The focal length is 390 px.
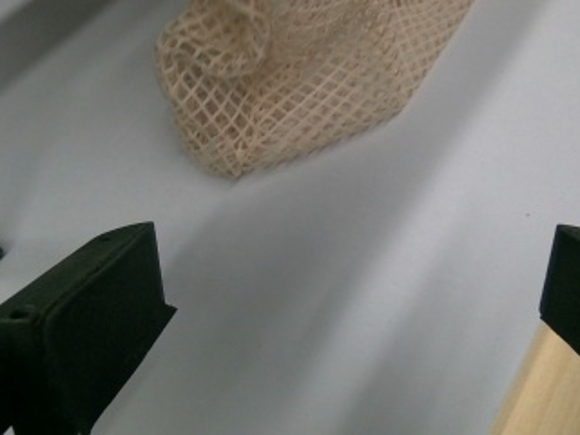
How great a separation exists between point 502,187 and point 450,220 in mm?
29

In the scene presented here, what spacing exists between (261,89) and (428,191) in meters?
0.080

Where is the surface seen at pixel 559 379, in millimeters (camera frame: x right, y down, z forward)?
(105, 63, 145)

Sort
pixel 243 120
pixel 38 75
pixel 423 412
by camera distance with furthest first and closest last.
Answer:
1. pixel 38 75
2. pixel 243 120
3. pixel 423 412

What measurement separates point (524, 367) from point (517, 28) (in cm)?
16.7

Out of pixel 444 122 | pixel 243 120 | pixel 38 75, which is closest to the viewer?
pixel 243 120

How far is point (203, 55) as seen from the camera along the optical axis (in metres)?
0.136

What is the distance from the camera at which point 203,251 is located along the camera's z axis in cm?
15.7

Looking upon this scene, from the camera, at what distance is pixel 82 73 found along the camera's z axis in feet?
0.645

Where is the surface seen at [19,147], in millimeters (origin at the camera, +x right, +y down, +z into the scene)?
(-119, -31, 181)

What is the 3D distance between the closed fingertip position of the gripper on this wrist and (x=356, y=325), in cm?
4.5

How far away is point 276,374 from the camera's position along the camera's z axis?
13.8cm

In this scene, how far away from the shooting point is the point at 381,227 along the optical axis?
157mm

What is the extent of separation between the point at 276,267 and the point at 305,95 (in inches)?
2.67

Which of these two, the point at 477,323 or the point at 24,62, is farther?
the point at 24,62

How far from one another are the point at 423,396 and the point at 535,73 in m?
0.161

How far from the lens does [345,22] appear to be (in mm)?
146

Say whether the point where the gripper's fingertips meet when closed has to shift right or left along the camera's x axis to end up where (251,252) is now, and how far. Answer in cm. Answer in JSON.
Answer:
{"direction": "left", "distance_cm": 3.3}

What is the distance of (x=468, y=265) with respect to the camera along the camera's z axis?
0.488 ft

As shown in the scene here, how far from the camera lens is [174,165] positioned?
173 millimetres

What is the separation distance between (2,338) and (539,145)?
0.194m

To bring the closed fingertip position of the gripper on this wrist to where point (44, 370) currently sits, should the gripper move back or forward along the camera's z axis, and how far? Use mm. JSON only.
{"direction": "back", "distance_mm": 55}

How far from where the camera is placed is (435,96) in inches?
7.14

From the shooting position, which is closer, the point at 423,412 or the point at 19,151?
the point at 423,412

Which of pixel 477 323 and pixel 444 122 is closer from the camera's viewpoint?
pixel 477 323

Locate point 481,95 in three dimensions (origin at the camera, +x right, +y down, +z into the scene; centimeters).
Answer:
(9.1, -5.8, 18.1)

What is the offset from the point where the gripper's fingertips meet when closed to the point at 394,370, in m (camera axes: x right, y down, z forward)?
(0.019, 0.046, 0.023)
